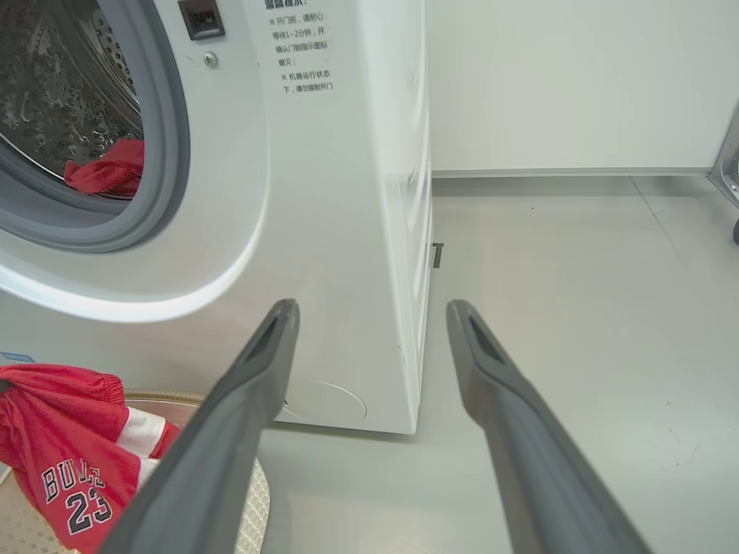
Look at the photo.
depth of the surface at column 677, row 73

65.8 cm

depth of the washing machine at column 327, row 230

27.5 cm

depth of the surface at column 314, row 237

28.0 cm

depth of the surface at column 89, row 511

29.2 cm

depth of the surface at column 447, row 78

73.2 cm

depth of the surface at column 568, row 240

75.3 cm

